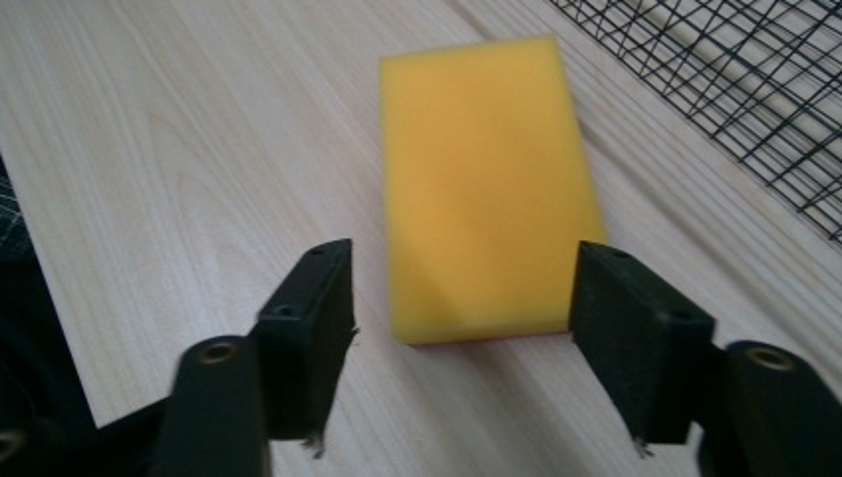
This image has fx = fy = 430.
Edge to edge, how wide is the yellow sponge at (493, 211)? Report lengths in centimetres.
Approximately 6.7 centimetres
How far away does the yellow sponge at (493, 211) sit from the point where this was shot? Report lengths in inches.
Approximately 5.5 inches
